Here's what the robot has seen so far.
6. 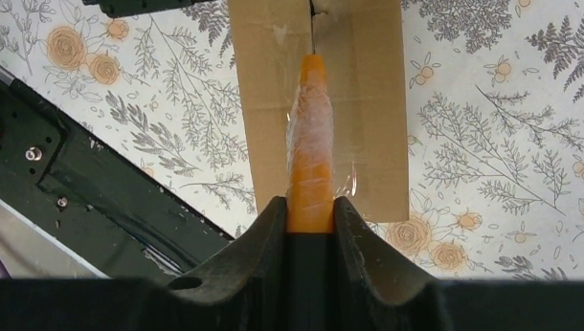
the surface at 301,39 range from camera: 0.227m
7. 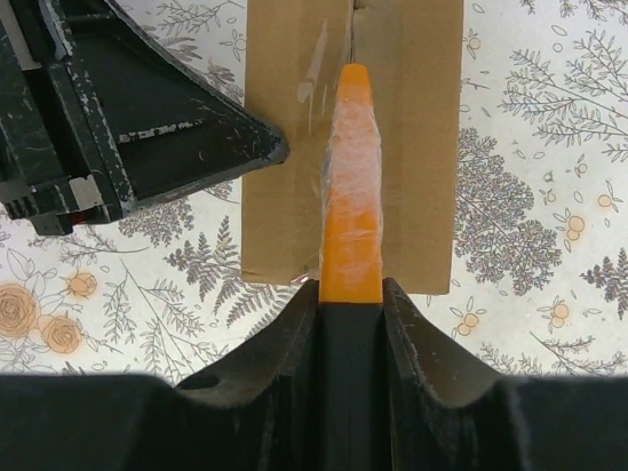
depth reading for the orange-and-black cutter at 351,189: 0.128m
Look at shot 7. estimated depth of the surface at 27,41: 0.153m
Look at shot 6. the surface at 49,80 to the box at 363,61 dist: 0.322m
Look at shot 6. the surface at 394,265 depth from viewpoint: 0.083m
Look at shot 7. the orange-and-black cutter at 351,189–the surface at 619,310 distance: 0.282m
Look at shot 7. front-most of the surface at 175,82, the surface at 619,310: the surface at 175,82
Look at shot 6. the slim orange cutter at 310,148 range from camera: 0.131m
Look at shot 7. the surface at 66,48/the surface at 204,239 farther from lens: the surface at 204,239
